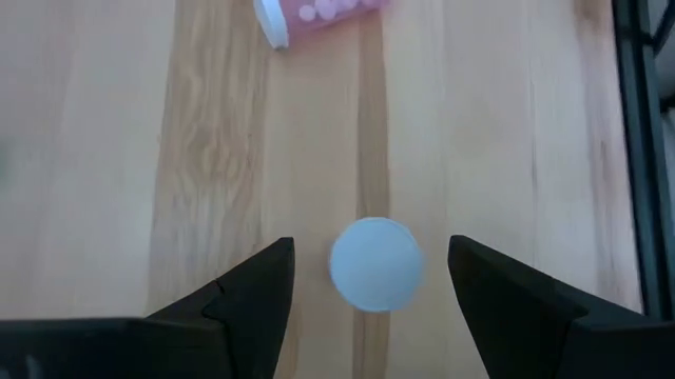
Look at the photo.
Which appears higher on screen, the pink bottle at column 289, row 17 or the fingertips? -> In the camera image, the pink bottle at column 289, row 17 appears higher than the fingertips.
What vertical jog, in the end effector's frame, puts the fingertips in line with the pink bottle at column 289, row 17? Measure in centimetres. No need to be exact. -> Go 8 centimetres up.
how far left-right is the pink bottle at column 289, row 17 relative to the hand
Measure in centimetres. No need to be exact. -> That's 4 centimetres to the left.
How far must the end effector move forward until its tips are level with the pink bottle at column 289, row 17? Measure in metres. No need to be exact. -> 0.09 metres along the approach axis.
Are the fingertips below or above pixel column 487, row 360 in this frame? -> In the frame, the fingertips are above pixel column 487, row 360.
